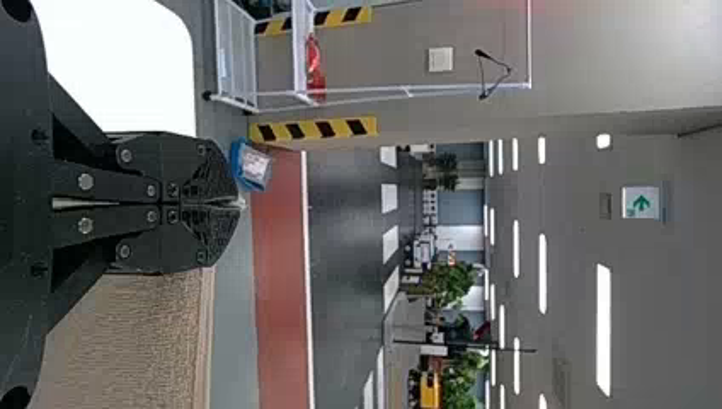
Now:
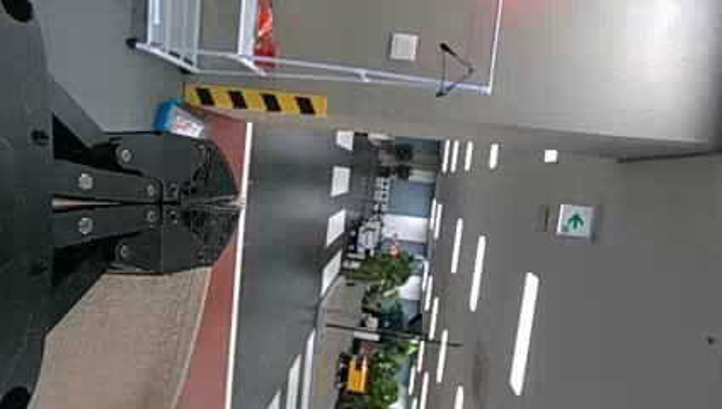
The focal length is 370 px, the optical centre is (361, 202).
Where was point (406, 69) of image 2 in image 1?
[445, 79]
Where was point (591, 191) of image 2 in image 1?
[654, 171]
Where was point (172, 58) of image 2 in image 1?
[238, 104]
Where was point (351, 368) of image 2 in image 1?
[423, 385]
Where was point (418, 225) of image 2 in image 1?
[472, 234]
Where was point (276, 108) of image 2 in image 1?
[330, 133]
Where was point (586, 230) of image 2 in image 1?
[655, 211]
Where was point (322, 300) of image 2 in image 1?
[386, 318]
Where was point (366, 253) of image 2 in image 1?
[424, 266]
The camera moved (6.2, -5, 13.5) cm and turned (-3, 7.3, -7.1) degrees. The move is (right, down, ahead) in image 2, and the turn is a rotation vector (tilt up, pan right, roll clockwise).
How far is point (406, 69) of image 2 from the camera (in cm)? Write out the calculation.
Match in image 1: (445, 79)
Lens distortion: small
Corrected for the turn = (445, 79) rotated by (3, -7.3, 7.1) degrees = (413, 69)
Parallax in x = 413 - 406 = 7 px, too small to triangulate
Estimated depth ~ 185.7 cm
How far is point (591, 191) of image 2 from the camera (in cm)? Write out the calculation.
Match in image 1: (654, 171)
Lens distortion: small
Corrected for the turn = (654, 171) rotated by (3, -7.3, 7.1) degrees = (587, 186)
Parallax in y = 186 - 191 = -5 px, too small to triangulate
Estimated depth ~ 284.6 cm
